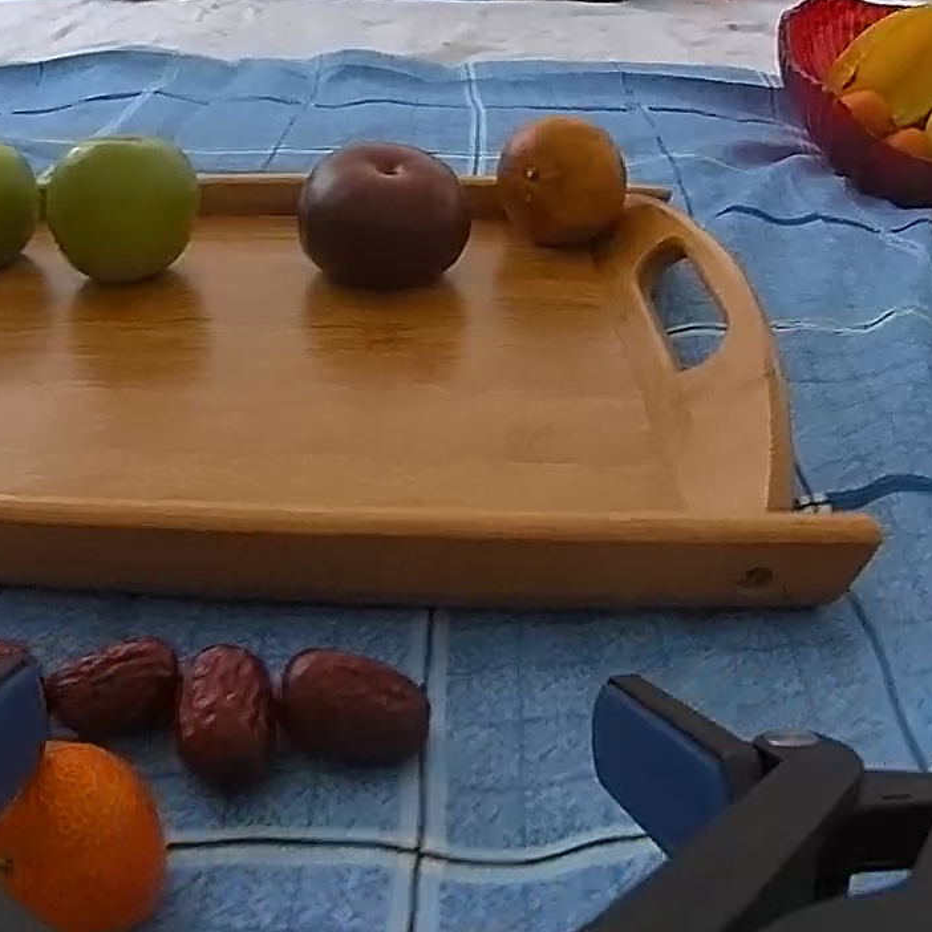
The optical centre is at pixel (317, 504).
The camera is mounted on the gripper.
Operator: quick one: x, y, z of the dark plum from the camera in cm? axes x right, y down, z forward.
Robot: (2.2, -7.8, 34.5)
